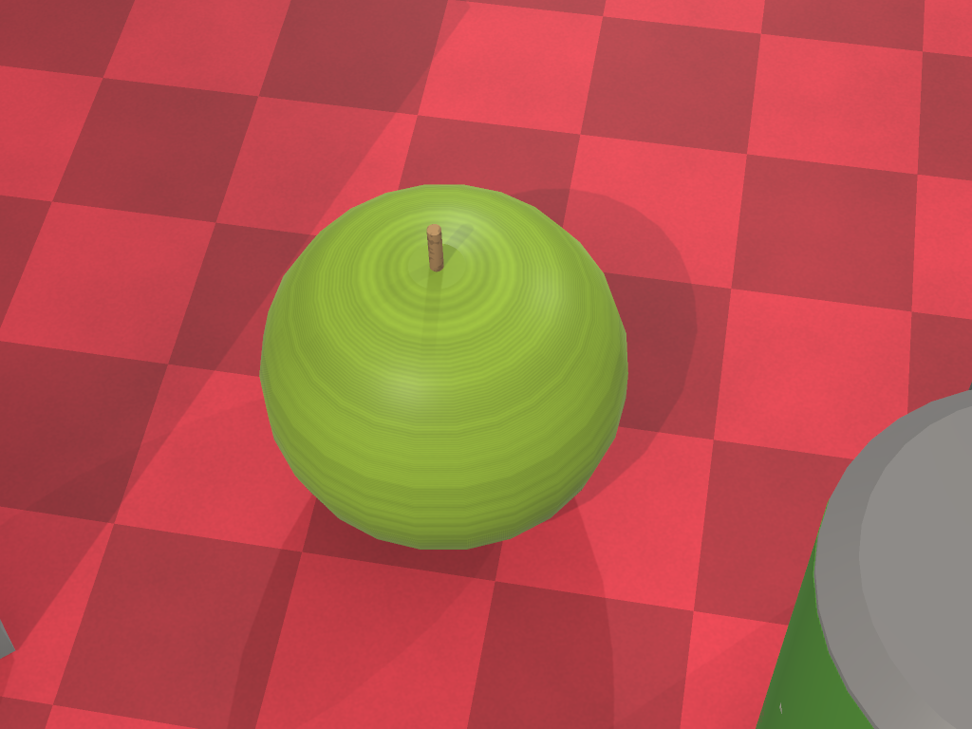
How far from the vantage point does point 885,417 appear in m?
0.339

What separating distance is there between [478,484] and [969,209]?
0.494ft

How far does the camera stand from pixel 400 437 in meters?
0.278

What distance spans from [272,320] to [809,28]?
17.3cm

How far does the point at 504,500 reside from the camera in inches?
11.31

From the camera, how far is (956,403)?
186mm

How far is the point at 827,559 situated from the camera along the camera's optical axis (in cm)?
17.7

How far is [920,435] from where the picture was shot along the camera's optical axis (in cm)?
18.2

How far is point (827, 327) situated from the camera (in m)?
0.352

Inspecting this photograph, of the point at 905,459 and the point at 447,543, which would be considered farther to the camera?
the point at 447,543

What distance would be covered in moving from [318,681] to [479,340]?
78mm

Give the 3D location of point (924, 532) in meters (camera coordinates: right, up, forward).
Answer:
(0.047, -0.018, 0.175)

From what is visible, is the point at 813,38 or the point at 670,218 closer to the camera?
the point at 670,218

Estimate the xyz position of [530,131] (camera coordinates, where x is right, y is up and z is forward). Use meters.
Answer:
(0.010, 0.055, 0.384)

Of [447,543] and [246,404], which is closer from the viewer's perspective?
[447,543]

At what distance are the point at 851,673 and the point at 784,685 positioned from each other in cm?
2.9

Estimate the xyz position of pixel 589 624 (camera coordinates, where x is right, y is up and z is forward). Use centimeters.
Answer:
(2.0, -5.0, 31.5)

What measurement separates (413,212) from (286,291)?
0.090 ft

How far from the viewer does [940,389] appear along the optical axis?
0.343 metres

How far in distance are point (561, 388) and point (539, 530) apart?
0.172ft

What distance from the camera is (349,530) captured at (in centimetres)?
32.7

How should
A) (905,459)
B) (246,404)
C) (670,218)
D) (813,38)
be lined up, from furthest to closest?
(813,38) > (670,218) > (246,404) > (905,459)

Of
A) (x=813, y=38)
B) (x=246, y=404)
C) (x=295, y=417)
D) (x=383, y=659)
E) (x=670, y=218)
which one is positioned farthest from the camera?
(x=813, y=38)
